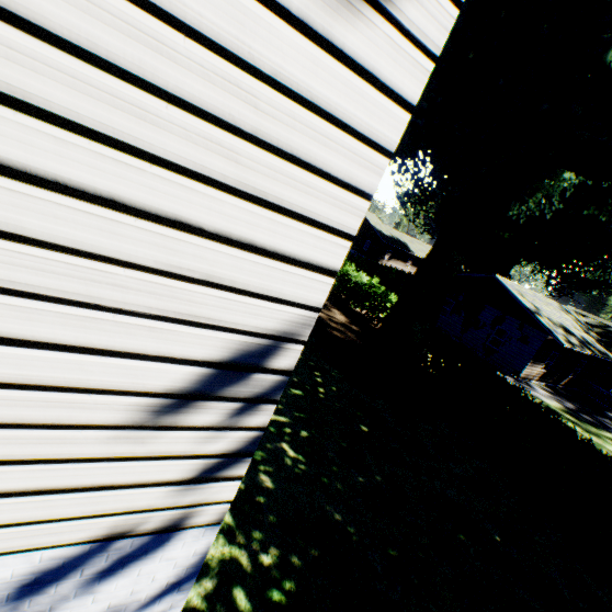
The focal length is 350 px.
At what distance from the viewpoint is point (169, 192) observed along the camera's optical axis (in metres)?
1.07

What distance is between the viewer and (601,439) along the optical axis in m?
19.9

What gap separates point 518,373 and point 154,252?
28.2 meters

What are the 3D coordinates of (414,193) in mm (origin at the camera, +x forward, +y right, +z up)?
(18102, 5365, 5629)

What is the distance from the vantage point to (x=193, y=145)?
104 centimetres

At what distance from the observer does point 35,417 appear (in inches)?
46.2

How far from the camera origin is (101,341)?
117cm

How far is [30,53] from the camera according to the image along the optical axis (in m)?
0.81

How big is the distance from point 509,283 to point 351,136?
1181 inches

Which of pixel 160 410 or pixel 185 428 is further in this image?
pixel 185 428

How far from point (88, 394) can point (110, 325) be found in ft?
0.96

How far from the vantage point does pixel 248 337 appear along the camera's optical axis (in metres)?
1.43

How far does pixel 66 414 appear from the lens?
1.22 m

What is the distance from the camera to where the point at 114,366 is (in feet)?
4.02

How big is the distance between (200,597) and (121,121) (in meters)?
5.85

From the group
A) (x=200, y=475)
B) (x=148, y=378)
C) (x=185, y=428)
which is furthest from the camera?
(x=200, y=475)

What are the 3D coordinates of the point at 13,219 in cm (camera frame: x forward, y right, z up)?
(92, -80, 23)

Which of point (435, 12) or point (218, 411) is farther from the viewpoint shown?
point (218, 411)

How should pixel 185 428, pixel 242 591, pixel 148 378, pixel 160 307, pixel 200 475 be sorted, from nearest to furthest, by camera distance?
pixel 160 307
pixel 148 378
pixel 185 428
pixel 200 475
pixel 242 591

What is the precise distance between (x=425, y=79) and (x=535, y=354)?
2759 cm

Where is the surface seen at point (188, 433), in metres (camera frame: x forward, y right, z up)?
(1.51, -0.52, -0.56)

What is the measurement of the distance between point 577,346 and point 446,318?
863 cm

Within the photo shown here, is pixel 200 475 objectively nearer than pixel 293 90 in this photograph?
No
